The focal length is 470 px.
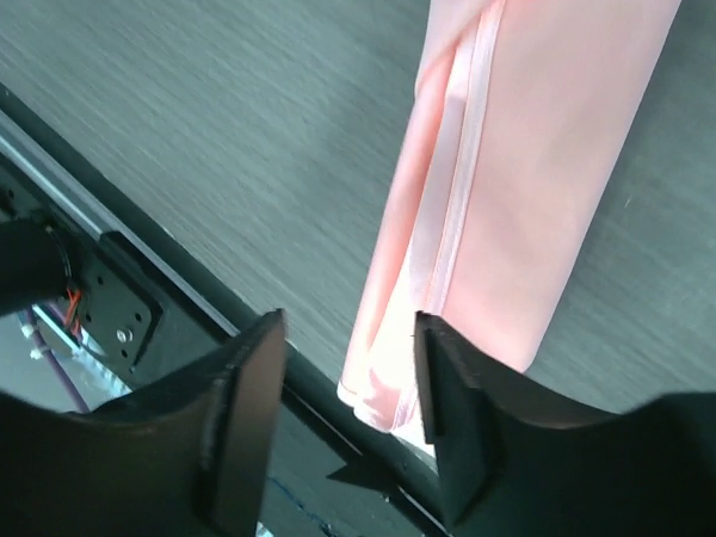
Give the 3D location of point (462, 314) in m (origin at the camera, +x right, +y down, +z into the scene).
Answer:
(0.048, 0.021, 0.213)

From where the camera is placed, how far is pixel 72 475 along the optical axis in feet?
0.150

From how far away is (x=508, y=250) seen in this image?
0.197 meters

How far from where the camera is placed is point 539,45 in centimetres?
16.7

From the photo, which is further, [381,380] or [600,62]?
[381,380]

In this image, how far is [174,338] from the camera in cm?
32.5

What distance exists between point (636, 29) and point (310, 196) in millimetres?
154

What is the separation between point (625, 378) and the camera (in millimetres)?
202

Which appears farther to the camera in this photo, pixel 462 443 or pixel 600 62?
pixel 600 62

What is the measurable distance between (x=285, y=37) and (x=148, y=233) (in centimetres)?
16.7

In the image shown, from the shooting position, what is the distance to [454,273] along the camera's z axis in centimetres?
21.1

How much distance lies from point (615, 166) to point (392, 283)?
107 millimetres

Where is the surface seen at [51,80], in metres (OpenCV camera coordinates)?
(-0.201, -0.123, 0.304)

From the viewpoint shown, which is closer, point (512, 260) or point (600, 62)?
point (600, 62)

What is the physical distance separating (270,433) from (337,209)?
0.454ft

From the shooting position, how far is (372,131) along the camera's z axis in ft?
0.718

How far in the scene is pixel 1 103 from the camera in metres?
0.334

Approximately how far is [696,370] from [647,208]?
2.78 inches

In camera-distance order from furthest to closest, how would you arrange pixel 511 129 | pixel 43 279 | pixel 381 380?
pixel 43 279 → pixel 381 380 → pixel 511 129

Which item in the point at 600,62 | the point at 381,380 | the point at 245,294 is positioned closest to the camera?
the point at 600,62

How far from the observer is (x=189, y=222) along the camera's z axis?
0.288 metres

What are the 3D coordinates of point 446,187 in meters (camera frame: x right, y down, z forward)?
(0.038, -0.035, 0.201)

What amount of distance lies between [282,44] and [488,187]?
0.401 ft
